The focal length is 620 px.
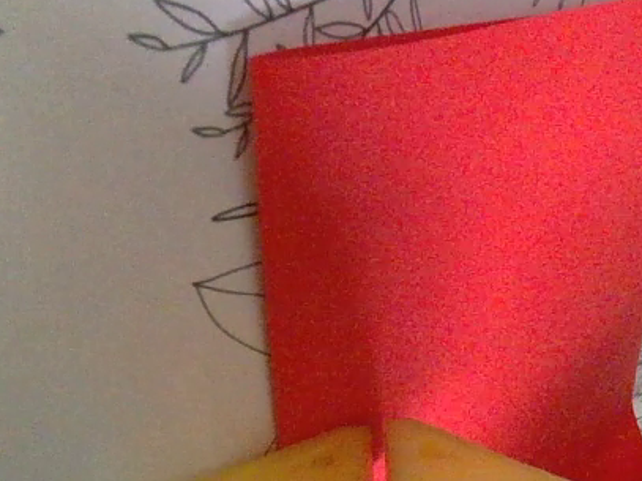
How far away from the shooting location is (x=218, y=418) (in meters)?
0.076

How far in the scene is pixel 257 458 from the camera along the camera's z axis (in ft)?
0.264

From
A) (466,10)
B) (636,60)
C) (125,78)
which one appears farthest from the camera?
(636,60)

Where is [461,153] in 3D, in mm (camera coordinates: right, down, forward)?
(19, -12, 82)

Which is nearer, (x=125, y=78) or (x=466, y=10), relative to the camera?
(x=125, y=78)

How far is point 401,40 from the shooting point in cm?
7.1

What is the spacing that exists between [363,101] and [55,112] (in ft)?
0.106

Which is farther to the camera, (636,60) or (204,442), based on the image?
(636,60)

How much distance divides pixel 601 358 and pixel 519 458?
0.029 m

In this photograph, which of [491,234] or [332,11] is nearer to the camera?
[332,11]

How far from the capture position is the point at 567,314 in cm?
11.4

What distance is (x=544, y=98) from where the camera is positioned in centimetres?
8.8

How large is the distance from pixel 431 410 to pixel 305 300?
3.6 cm

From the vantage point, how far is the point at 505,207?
92 millimetres

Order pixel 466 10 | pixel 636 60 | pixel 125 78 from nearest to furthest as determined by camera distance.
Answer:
pixel 125 78
pixel 466 10
pixel 636 60

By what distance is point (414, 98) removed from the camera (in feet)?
0.243

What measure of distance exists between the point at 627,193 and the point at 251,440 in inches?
3.20

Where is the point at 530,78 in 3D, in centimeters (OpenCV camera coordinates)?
(3.0, -2.3, 8.5)

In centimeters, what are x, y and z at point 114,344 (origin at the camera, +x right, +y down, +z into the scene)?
(-2.1, 1.1, 6.5)

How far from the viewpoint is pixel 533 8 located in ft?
0.274

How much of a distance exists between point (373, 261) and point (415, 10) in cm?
3.1

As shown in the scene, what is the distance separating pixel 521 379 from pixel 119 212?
8.2 cm

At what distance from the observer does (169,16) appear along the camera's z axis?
0.057m
